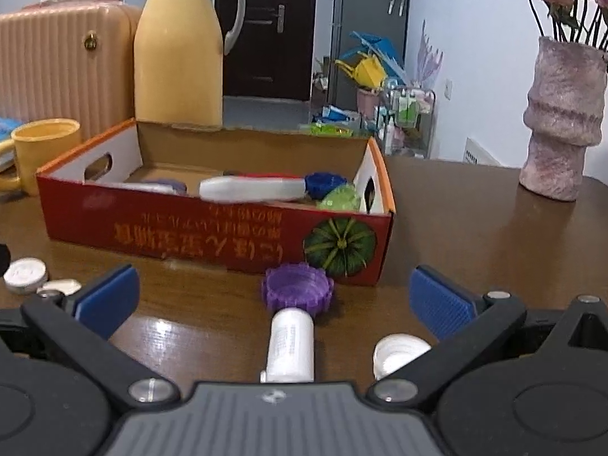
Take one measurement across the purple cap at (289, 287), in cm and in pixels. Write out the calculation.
Actual span ≈ 5.3 cm
Edges: (262, 284), (332, 292)
Span in the image = √((332 − 262)² + (292 − 284)²) = 70 px
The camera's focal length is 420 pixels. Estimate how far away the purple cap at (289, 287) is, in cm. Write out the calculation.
Depth = focal length × actual span ÷ span in the image = 420 × 5.3 ÷ 70 = 31.8 cm
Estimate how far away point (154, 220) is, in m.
0.34
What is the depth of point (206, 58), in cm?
58.9
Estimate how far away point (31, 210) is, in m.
0.43
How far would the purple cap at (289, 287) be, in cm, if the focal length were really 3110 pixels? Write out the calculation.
Depth = focal length × actual span ÷ span in the image = 3110 × 5.3 ÷ 70 = 235.5 cm
